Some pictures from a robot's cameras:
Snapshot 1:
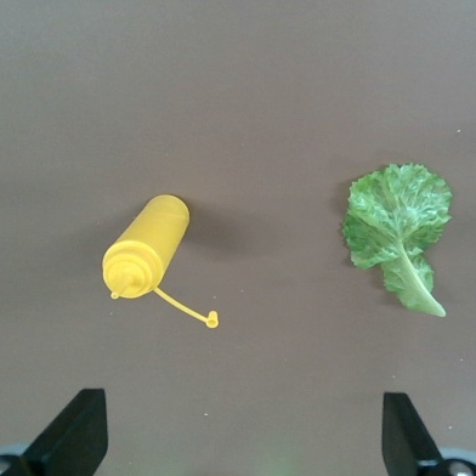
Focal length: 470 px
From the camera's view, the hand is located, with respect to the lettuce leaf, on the left.
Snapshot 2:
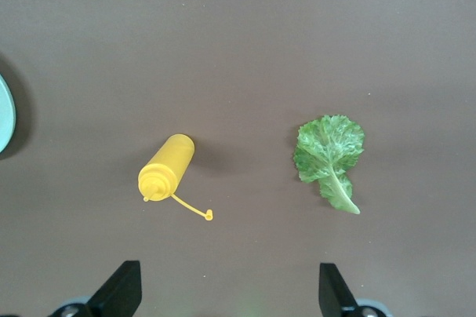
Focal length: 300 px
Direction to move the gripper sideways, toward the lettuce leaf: right.
